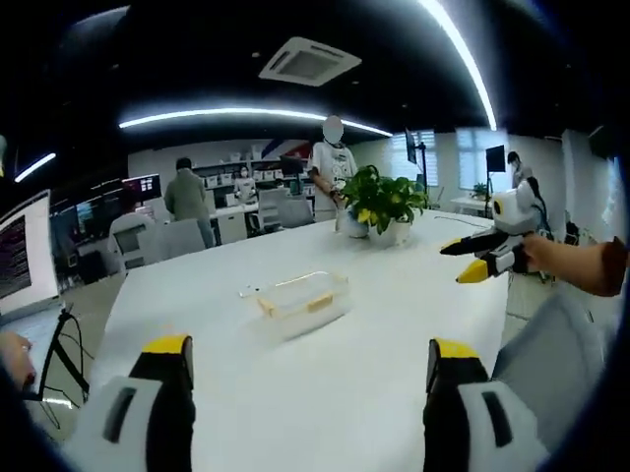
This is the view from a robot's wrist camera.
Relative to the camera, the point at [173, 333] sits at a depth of 0.372 metres.
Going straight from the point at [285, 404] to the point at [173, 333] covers 0.319 metres.
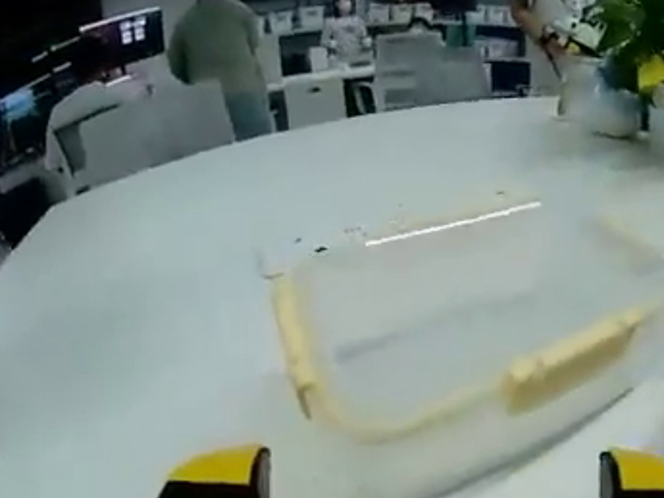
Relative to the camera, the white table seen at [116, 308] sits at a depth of 0.342 metres.
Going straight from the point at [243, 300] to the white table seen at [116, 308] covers 0.139 metres.
